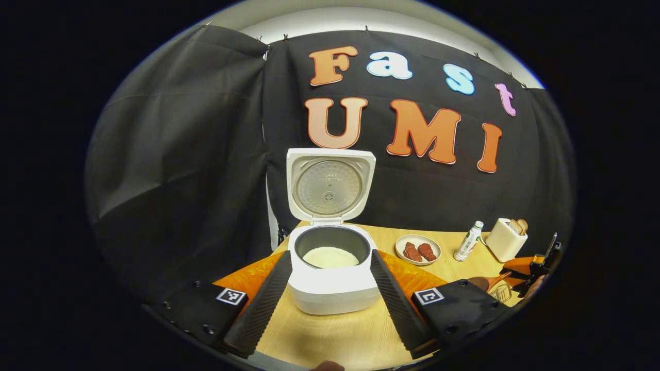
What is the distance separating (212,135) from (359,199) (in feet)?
2.263

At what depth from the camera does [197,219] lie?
547mm

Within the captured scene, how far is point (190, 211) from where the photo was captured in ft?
1.659

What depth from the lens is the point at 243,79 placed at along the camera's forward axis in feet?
2.087

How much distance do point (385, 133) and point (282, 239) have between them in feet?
3.538

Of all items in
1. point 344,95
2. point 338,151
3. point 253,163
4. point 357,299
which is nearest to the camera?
point 357,299

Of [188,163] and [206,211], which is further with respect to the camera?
[206,211]

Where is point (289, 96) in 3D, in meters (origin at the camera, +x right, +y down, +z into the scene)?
(-0.232, -0.608, 0.826)

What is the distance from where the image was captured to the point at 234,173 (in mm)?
756

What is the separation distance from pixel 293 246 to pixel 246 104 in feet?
2.763

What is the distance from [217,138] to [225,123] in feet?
0.320

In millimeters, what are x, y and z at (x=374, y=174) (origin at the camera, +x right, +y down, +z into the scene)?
(223, -65, 774)

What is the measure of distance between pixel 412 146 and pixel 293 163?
0.557 metres

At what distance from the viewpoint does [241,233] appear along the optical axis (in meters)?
0.843

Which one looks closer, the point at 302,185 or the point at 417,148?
the point at 302,185

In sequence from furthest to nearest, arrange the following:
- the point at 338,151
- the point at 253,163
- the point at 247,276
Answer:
the point at 253,163, the point at 338,151, the point at 247,276

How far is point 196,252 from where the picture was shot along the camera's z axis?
0.522 m

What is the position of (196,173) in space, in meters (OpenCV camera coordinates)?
(-0.552, -0.058, 0.526)

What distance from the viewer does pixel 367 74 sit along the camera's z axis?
0.639 meters

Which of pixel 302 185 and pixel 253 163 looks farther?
pixel 253 163

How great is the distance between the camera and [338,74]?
688 mm

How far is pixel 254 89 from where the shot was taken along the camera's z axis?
75.2 centimetres

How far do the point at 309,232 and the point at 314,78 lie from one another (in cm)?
88.3
